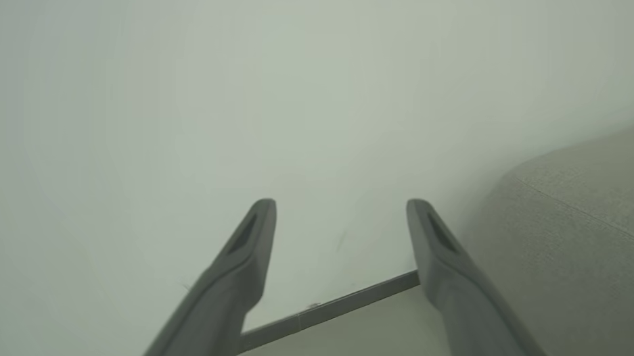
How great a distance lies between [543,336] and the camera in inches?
17.29

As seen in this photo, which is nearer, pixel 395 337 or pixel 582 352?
pixel 582 352

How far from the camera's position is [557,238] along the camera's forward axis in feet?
1.332

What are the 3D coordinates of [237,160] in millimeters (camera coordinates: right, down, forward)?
(-108, -25, 469)

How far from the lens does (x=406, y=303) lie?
0.675 meters

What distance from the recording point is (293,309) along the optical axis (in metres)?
0.639

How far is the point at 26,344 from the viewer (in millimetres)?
487

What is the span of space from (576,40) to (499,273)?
47.0 centimetres

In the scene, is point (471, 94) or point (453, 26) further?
point (471, 94)

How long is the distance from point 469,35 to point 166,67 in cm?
44.1

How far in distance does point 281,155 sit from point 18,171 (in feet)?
0.993

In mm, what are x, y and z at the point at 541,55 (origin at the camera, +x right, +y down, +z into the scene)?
(414, -227, 559)

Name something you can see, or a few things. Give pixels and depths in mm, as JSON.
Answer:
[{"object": "wall", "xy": [254, 64], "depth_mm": 419}]

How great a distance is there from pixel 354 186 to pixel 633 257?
1.219ft

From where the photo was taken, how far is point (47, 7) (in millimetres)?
333

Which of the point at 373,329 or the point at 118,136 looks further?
the point at 373,329

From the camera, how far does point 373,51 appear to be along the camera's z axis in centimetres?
45.9

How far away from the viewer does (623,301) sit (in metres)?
0.335
